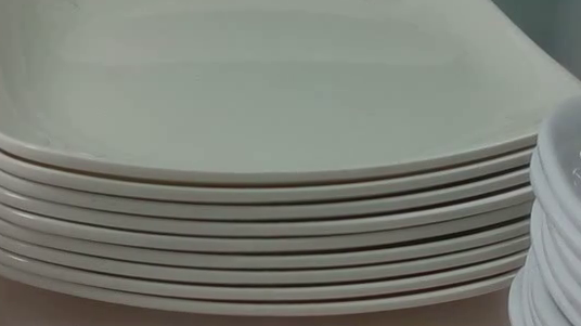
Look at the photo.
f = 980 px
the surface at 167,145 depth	17.6 in
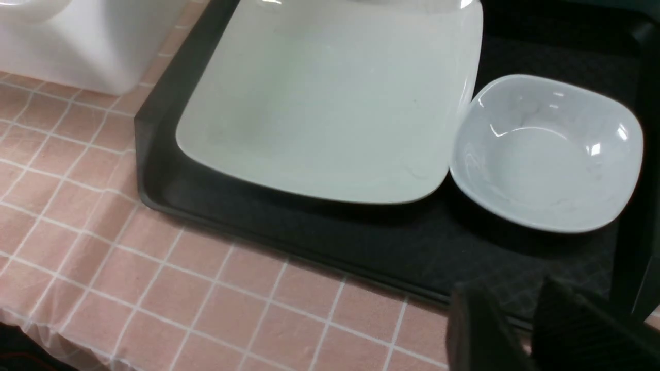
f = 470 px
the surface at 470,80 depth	16.3 in
